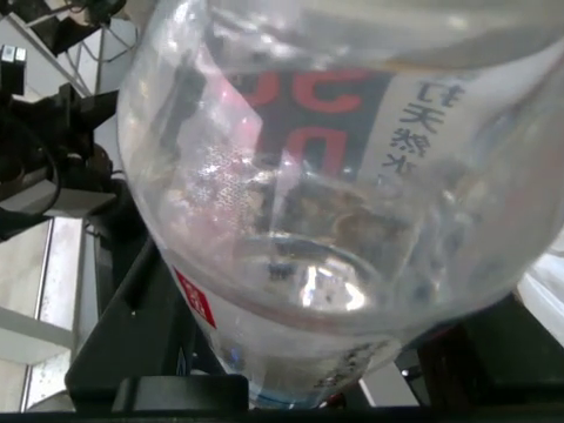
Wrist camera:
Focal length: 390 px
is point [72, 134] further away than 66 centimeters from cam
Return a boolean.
false

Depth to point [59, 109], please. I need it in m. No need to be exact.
0.46

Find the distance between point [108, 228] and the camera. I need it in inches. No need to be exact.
23

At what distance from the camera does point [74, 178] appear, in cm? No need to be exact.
50

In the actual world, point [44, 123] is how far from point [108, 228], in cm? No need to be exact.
18

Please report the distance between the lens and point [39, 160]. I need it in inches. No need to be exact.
18

